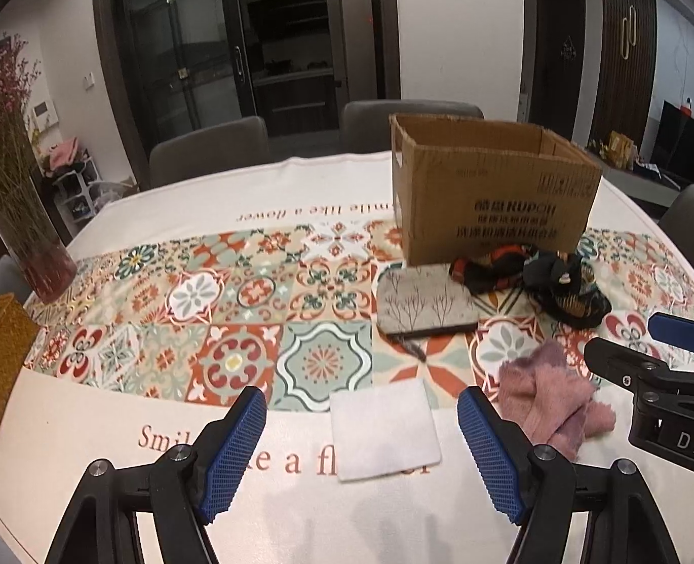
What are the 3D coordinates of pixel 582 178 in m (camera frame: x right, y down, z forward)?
(0.251, -0.120, 0.254)

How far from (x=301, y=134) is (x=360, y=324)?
10.962ft

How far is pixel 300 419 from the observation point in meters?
0.239

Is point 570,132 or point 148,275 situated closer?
point 148,275

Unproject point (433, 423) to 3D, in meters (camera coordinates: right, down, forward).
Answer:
(0.068, 0.112, 0.223)

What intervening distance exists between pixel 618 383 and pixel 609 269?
1.176 ft

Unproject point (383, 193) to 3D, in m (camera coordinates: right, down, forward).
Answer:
(0.060, -0.151, 0.513)

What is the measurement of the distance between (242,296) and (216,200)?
320mm

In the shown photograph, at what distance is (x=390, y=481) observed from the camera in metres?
0.194

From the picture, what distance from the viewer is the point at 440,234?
0.318 metres

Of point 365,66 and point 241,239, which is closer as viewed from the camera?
point 241,239

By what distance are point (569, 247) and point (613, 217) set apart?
0.285 meters

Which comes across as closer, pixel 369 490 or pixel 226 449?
pixel 226 449

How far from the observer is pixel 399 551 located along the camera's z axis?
0.153 meters

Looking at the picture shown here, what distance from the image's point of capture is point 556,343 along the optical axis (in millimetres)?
240

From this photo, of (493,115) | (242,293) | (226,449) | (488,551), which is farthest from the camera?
(493,115)

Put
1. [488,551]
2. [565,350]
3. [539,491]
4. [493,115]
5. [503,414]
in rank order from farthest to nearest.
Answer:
1. [493,115]
2. [565,350]
3. [503,414]
4. [488,551]
5. [539,491]

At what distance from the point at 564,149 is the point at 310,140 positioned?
302.9 centimetres

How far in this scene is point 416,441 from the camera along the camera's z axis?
213 mm

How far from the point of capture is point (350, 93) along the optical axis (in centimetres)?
144.5

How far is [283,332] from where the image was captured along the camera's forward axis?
0.310 meters

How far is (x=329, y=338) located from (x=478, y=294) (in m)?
0.169

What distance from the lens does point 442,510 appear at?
172 millimetres
